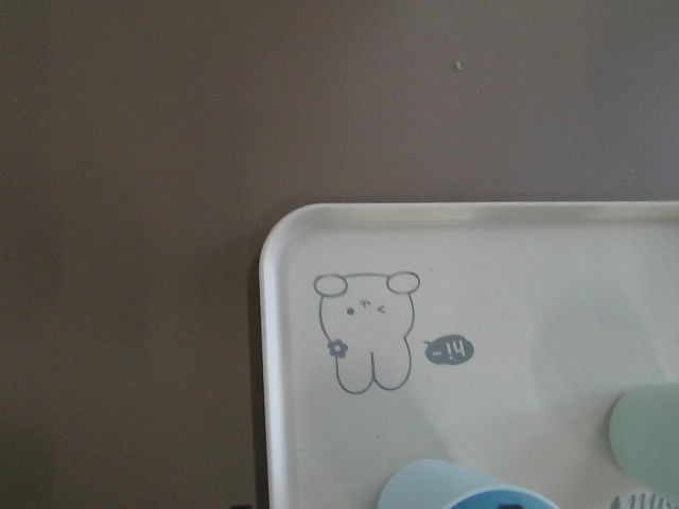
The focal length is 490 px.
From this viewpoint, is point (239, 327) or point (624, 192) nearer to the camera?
point (239, 327)

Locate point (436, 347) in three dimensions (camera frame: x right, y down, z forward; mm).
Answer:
(54, 50, 274)

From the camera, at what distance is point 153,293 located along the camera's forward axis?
25.5 cm

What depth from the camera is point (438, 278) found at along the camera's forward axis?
280 millimetres

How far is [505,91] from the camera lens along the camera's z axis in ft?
1.003

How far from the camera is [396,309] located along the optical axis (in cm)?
27.3

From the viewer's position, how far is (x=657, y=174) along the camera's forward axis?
316mm

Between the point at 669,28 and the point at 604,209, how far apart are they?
0.147 metres

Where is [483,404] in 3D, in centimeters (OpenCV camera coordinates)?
(7.9, 8.2, 27.4)

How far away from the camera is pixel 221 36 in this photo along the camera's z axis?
0.919ft

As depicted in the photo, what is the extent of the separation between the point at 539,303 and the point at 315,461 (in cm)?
15.4

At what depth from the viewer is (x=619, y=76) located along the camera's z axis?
12.65 inches

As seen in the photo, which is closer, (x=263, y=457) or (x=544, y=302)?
(x=263, y=457)

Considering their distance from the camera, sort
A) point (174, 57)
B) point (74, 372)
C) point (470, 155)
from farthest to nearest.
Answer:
point (470, 155)
point (174, 57)
point (74, 372)

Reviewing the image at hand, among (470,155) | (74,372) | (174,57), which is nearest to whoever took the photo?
(74,372)

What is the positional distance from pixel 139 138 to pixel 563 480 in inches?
11.82

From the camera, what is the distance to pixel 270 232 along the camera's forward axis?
0.884ft

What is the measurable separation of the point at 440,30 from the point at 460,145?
0.244 feet

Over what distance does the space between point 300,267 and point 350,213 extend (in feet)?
0.132

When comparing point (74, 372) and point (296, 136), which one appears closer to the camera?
point (74, 372)

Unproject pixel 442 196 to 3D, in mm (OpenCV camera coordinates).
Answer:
(60, -36, 289)

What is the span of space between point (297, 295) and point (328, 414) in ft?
0.211

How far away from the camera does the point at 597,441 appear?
282 mm
